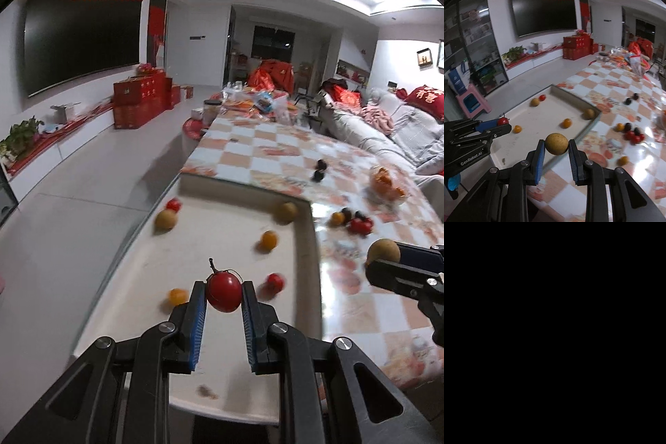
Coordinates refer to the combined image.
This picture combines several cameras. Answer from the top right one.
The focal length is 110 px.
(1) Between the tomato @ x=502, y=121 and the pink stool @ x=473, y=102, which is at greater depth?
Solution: The pink stool.
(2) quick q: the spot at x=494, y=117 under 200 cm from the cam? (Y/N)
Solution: Y.
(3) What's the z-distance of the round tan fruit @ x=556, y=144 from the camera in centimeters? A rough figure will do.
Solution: 11 cm.
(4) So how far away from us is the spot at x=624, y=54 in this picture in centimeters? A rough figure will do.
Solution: 83 cm.
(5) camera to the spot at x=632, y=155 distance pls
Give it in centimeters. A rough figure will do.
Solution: 20 cm.
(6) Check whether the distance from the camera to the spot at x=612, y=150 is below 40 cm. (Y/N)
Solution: Y.
